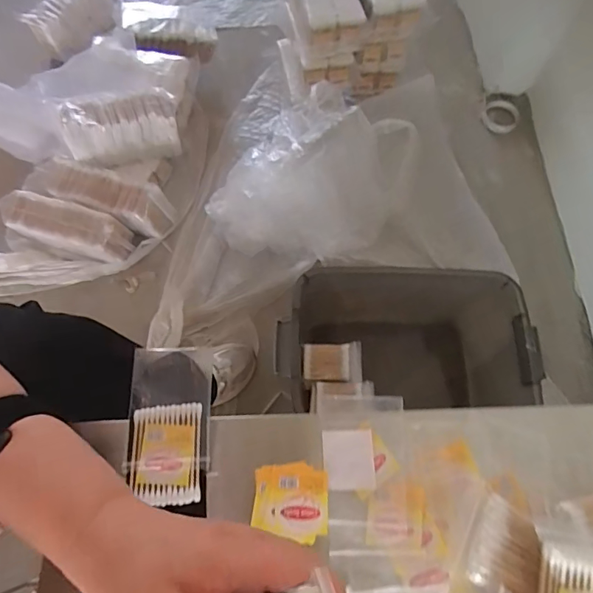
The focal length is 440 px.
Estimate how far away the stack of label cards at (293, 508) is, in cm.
32.9
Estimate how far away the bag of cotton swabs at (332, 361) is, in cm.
71.8
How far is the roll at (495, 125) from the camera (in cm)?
105.3
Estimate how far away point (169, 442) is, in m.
0.342
